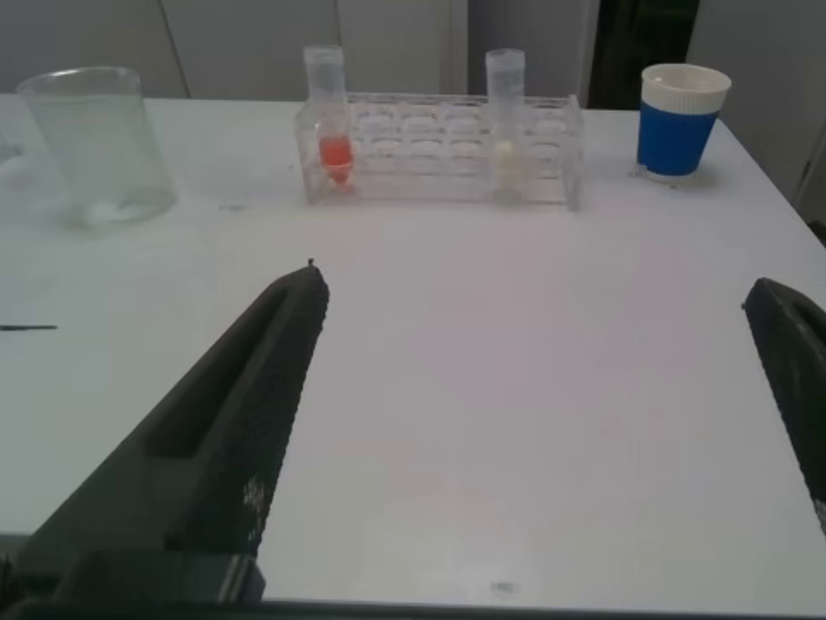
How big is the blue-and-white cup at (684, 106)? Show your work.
True size ≈ 10.1 cm
Edges: (680, 176), (687, 64)
Apparent size = sqrt((687 - 680)^2 + (176 - 64)^2) = 112 px
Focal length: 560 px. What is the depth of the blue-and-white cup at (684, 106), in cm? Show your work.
Depth = focal length * true size / apparent size = 560 * 10.1 / 112 = 50.5 cm
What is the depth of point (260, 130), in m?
0.610
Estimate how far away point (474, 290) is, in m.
0.400
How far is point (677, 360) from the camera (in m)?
0.351
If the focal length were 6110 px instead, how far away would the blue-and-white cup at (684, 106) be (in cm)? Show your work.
Depth = focal length * true size / apparent size = 6110 * 10.1 / 112 = 551.0 cm
